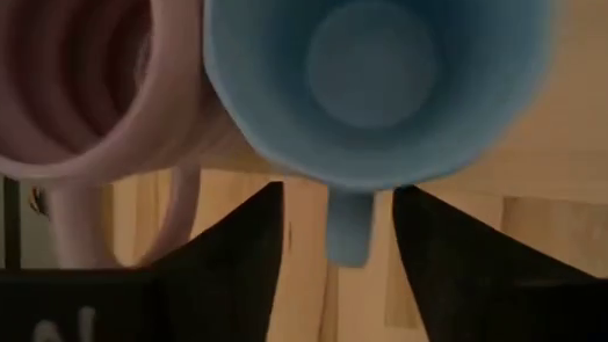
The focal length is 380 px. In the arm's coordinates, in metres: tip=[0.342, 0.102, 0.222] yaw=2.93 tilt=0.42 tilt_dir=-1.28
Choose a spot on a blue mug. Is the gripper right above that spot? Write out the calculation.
Blue mug: at (378, 52)
Going straight down, the gripper lands at: (366, 177)
Gap right in the image ≈ 0.008 m
Gap up in the image ≈ 0.051 m
Image right, in the arm's axes = (cos(yaw), sin(yaw)) = (cos(2.93), sin(2.93)) = (-0.978, 0.210)
Image up, in the arm's axes = (-sin(yaw), cos(yaw)) = (-0.210, -0.978)
Move = gap right × image right + gap up × image up = 0.008 × (-0.978, 0.210) + 0.051 × (-0.210, -0.978) = (-0.019, -0.048) m
Target = tip + move = (0.342, 0.102) + (-0.019, -0.048) = (0.323, 0.054) m
Length of the move = √((-0.019)² + (-0.048)²) = 0.052 m
Lined up (within 0.02 m)? 0.052 ≥ 0.02, so no
